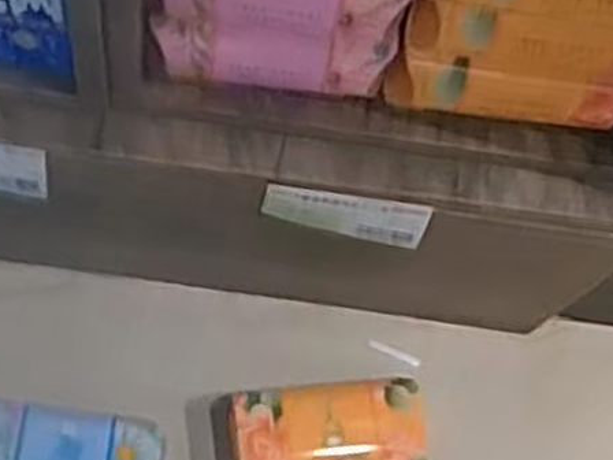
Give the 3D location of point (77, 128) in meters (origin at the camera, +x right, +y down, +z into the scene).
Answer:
(-0.121, -0.054, 0.533)

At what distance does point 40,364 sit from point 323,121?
289 millimetres

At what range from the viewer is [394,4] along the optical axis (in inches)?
18.56

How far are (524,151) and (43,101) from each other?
10.05 inches

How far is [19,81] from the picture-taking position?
52.7cm

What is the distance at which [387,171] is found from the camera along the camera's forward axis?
56.0 centimetres

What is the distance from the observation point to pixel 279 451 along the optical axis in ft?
2.12

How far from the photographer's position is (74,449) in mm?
629

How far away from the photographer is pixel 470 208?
0.56m

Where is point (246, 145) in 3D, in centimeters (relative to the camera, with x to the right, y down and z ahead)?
(-3.2, -4.4, 54.4)

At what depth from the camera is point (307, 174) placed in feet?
1.81

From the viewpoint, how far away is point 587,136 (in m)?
0.56

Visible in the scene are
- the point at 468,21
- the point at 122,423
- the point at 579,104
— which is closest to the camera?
the point at 468,21

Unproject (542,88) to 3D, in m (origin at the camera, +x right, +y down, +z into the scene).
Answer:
(0.116, -0.069, 0.525)

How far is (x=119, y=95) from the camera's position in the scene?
1.760 ft

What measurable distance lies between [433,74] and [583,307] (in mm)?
260

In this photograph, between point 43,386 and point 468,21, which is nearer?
point 468,21

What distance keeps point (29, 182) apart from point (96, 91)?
0.248 feet

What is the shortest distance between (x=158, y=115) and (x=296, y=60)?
8.4 cm

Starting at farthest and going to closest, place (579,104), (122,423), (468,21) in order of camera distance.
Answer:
1. (122,423)
2. (579,104)
3. (468,21)

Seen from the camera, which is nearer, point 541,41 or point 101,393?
point 541,41

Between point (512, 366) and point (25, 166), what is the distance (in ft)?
1.33
